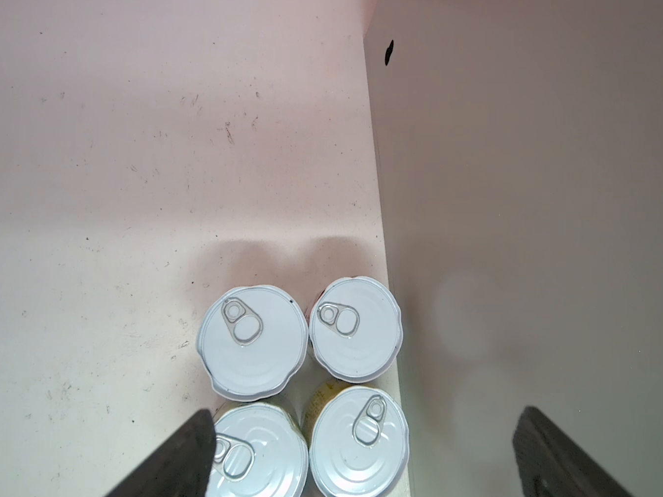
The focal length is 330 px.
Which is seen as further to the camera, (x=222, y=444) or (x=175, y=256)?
(x=175, y=256)

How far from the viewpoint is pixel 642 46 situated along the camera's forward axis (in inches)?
3.90

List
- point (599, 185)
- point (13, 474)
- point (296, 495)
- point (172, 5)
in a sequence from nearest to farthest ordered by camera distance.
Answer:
point (599, 185) < point (296, 495) < point (13, 474) < point (172, 5)

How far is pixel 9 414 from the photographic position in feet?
0.86

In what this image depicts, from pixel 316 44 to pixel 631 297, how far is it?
377mm

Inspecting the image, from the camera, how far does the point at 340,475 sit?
0.23m

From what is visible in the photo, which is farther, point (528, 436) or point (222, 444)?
point (222, 444)

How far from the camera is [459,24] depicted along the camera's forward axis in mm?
200

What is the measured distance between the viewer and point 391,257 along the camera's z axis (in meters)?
0.32

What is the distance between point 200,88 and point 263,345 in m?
0.25

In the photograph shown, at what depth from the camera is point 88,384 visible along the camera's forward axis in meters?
0.27

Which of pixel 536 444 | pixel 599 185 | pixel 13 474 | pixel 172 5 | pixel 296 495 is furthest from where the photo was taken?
pixel 172 5

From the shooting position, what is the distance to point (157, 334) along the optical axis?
0.29 m

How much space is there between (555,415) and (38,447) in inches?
13.18

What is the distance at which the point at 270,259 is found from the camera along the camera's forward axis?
31.6 centimetres

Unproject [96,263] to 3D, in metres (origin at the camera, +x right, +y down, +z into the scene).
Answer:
(-0.189, 0.011, 0.291)

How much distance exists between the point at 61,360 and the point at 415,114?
0.33 metres

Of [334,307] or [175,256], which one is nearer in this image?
[334,307]

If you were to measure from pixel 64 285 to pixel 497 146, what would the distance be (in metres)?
0.33

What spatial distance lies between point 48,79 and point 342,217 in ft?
0.93

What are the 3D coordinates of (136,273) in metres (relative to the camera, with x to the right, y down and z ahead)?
(-0.160, 0.019, 0.294)

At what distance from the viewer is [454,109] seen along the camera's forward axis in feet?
0.68

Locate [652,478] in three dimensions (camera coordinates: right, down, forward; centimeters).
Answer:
(10.9, 7.3, 10.2)
